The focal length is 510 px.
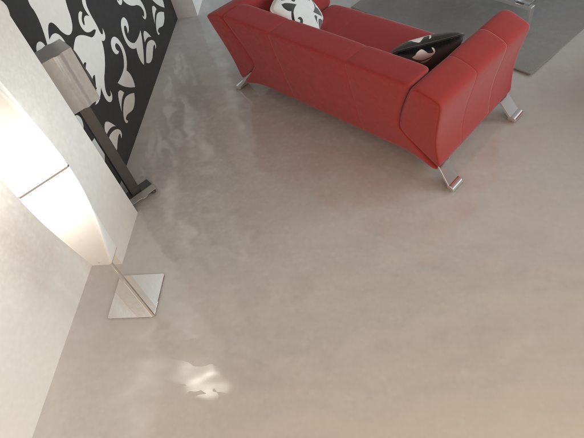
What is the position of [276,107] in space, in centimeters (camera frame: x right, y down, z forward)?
(-12, -83, 374)

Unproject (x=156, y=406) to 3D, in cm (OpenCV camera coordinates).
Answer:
(-66, 92, 247)

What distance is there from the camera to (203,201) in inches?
129

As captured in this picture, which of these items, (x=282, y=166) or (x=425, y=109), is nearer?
(x=425, y=109)

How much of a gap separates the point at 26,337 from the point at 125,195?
3.37 ft

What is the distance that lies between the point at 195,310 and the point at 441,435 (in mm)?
1386

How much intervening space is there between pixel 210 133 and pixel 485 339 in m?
2.32

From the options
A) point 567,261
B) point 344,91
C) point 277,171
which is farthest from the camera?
point 277,171

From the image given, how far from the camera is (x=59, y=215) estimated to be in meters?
2.17

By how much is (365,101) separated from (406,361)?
144 cm

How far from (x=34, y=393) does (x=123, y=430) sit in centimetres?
51

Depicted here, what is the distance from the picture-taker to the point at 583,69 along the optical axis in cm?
343

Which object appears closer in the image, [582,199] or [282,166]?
[582,199]

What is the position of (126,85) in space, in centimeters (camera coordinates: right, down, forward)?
(-121, -98, 371)

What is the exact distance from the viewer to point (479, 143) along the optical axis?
3176mm

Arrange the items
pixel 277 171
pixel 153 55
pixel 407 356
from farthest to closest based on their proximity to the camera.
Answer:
pixel 153 55 → pixel 277 171 → pixel 407 356

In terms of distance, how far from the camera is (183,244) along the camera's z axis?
3.08 m

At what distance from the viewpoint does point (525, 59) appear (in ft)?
11.7

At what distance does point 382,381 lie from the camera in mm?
2357

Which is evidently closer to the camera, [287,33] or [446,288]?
[446,288]

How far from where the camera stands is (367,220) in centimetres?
295

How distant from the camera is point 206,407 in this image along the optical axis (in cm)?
243

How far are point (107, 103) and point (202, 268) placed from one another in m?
1.38
